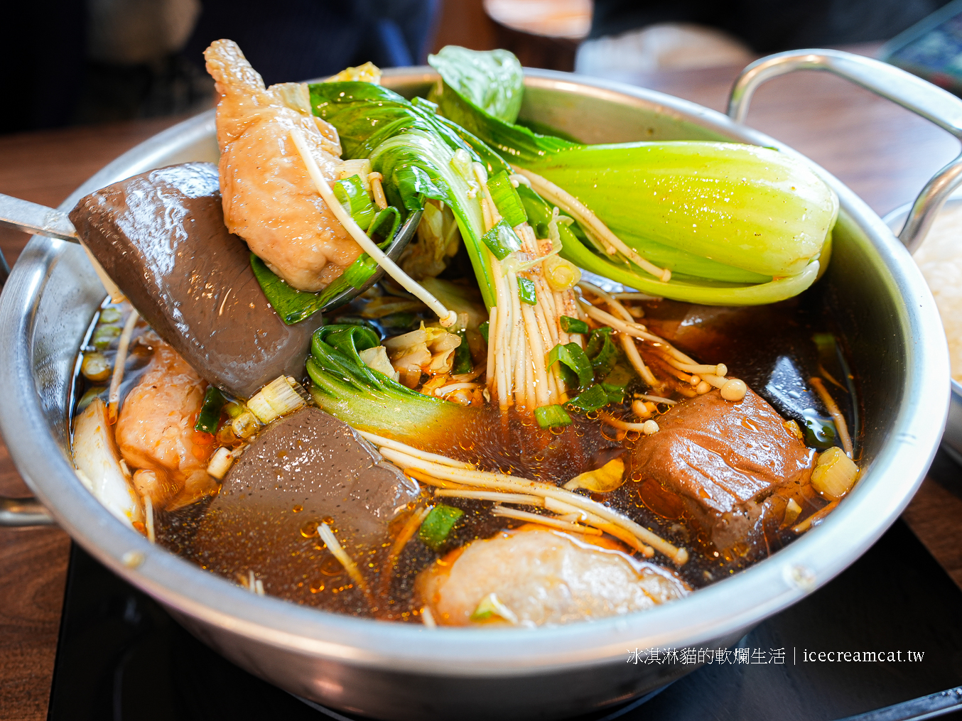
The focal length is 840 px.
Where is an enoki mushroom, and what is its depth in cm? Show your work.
Pixel: (522, 486)
Edges: (361, 436), (686, 552)
Apparent size = sqrt((686 - 361)^2 + (552 - 436)^2) = 345 px
True size: about 9.1 cm
Depth = focal length * true size / apparent size = 840 * 9.1 / 345 = 22.2 cm
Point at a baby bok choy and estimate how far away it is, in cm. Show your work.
Pixel: (656, 197)
Edges: (434, 99), (823, 269)
Apparent size = sqrt((823 - 434)^2 + (269 - 99)^2) = 425 px
True size: about 12.9 cm
Depth = focal length * true size / apparent size = 840 * 12.9 / 425 = 25.5 cm
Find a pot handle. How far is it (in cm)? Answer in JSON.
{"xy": [895, 93], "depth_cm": 25.2}
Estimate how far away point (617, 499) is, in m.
0.222
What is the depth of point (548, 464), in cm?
23.2
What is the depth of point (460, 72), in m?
0.291
